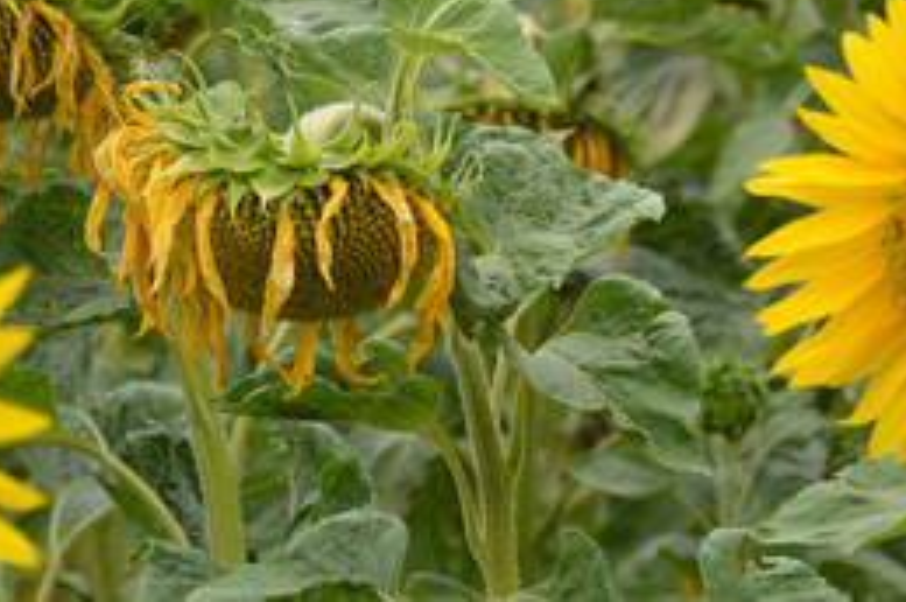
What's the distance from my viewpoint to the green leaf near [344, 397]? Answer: 132 centimeters
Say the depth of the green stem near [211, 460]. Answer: 144 centimeters
